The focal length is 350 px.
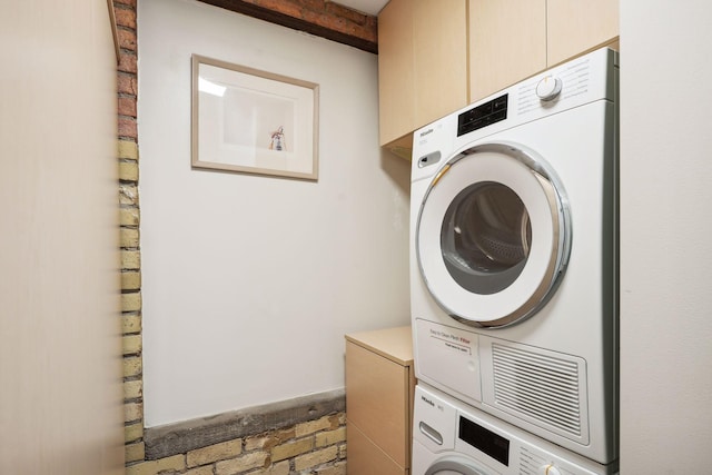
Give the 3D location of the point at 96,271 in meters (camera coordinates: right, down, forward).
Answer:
(-0.55, 0.07, 0.74)

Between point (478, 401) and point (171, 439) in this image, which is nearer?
point (478, 401)

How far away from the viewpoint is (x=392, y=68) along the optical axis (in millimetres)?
1712

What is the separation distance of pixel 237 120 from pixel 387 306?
47.6 inches

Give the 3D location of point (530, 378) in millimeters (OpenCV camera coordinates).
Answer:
(455, 370, 917)

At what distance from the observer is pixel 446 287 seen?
3.77 ft

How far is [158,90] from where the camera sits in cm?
142

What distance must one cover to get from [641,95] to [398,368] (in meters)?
1.12

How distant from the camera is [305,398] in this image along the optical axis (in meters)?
1.69

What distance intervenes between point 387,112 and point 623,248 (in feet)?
4.34

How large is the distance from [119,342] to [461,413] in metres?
1.19

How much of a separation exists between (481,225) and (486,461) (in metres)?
0.71

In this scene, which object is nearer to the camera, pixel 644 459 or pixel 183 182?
pixel 644 459

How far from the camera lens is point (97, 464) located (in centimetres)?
68

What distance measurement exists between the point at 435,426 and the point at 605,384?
593mm

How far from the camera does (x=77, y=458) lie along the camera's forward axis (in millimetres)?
513

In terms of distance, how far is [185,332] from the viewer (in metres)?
1.46

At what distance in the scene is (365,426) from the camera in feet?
5.21

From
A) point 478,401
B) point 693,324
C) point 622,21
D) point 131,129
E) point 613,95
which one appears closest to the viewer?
point 693,324

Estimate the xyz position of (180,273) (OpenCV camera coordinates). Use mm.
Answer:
(-731, 148, 1461)

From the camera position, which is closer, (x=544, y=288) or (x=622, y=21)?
(x=622, y=21)

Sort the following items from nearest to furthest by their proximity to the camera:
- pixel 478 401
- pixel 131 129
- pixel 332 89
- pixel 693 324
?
pixel 693 324 → pixel 478 401 → pixel 131 129 → pixel 332 89

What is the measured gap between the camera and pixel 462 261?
3.89 ft
